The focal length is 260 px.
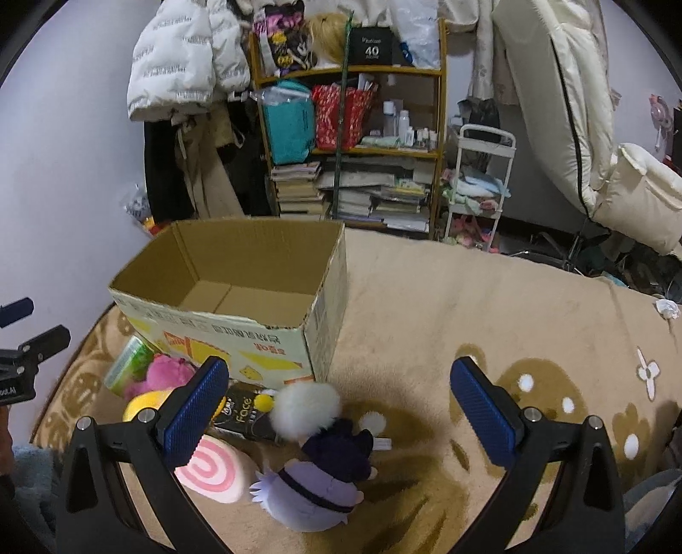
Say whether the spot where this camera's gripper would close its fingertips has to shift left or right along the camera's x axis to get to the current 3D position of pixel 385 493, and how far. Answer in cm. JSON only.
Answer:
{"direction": "right", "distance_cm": 3.8}

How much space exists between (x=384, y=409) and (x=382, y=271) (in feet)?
0.67

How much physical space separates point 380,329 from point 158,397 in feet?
0.80

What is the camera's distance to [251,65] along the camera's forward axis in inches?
26.71

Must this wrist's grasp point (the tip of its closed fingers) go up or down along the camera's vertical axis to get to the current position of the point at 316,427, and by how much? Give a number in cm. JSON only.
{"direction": "down", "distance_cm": 7.7}

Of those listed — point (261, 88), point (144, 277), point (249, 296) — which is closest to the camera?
point (144, 277)

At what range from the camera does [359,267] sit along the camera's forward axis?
0.39 m

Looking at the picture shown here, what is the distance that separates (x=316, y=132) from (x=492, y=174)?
73.5cm

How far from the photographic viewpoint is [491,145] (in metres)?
0.62

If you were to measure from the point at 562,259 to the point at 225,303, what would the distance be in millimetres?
1242

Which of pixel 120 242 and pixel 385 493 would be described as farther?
pixel 120 242

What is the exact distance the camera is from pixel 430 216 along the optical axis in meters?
1.03

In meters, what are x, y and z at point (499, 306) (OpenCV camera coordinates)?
(0.220, 0.032, 0.314)

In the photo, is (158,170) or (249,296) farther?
(158,170)

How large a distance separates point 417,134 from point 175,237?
932 millimetres

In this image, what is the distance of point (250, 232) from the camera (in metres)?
0.30

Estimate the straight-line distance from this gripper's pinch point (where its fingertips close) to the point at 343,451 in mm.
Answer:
98

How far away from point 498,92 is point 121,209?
1661 millimetres

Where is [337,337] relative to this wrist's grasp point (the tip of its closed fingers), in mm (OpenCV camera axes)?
(-4, 25, 162)

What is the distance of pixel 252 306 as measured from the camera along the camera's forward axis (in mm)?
336

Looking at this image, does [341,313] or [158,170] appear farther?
[158,170]

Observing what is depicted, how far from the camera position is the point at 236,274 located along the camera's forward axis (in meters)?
0.35

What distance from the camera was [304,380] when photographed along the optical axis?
214 millimetres

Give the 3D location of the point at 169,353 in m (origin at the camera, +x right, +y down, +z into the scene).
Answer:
(-0.210, 0.086, 0.265)

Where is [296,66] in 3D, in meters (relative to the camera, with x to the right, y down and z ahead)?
(-0.162, -0.801, 0.717)

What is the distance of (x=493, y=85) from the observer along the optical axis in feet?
2.23

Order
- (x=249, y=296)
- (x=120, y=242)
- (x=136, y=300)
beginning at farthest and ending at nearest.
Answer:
(x=120, y=242)
(x=249, y=296)
(x=136, y=300)
